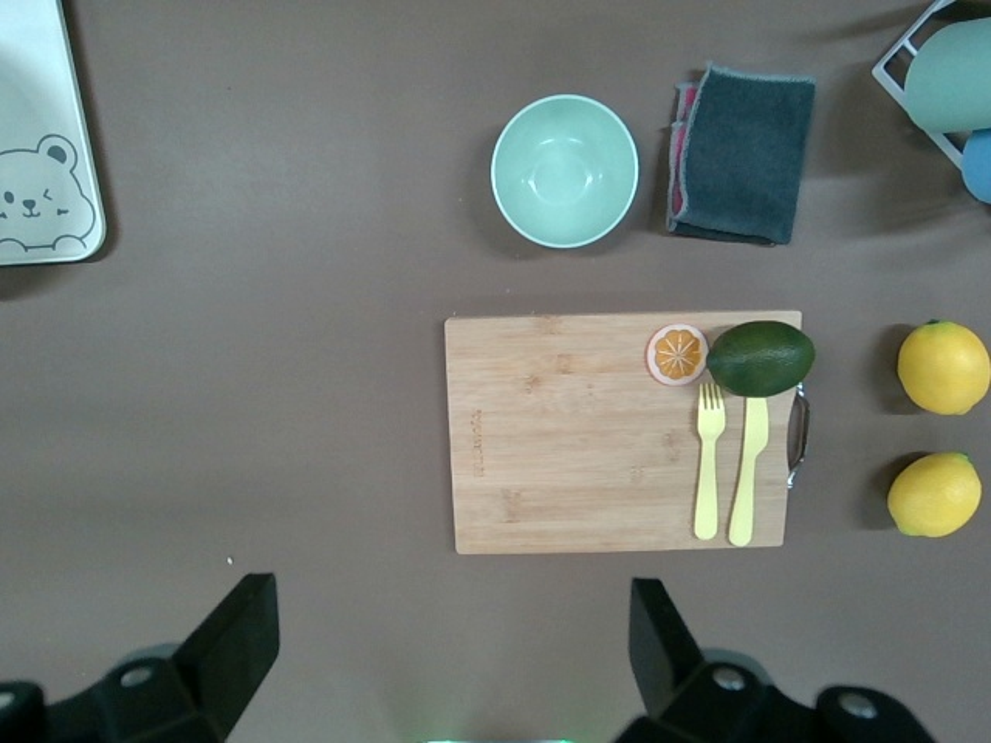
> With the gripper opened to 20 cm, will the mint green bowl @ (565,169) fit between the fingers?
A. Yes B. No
A
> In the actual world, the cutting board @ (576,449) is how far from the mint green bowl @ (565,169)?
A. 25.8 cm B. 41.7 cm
A
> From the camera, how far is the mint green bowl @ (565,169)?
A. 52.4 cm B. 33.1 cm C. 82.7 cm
A
